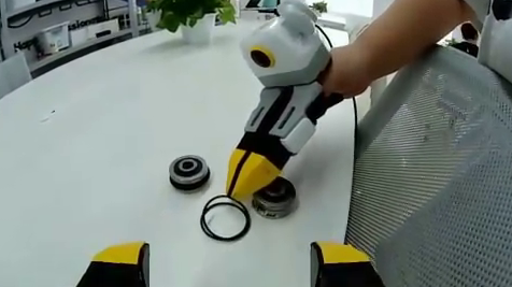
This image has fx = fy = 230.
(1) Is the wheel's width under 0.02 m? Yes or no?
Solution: no
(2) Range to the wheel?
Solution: 0.226 m
